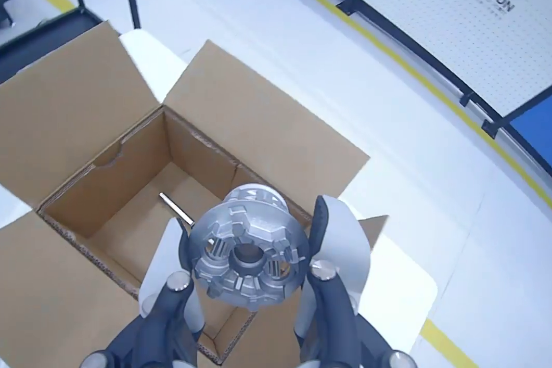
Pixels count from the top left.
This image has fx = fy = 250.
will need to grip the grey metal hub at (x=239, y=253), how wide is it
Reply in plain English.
It's about 2.1 inches across.
